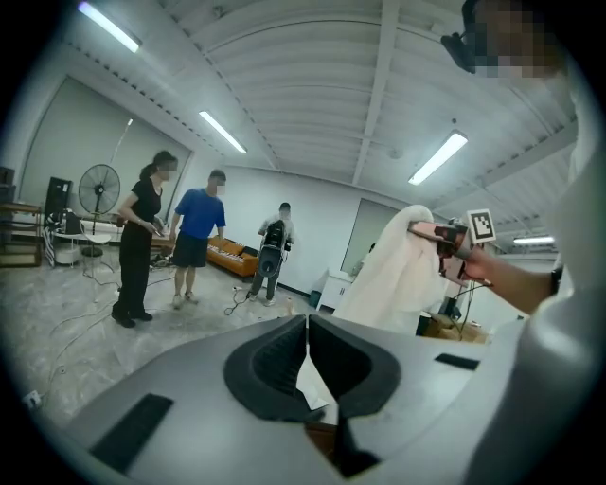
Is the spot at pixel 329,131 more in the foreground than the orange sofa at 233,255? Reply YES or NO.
YES
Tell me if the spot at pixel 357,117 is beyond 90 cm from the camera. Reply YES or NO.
YES
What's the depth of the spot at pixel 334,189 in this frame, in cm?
315.9
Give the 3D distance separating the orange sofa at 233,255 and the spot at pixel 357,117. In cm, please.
342.7
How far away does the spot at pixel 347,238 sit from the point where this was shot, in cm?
309.9
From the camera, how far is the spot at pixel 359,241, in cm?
309.1
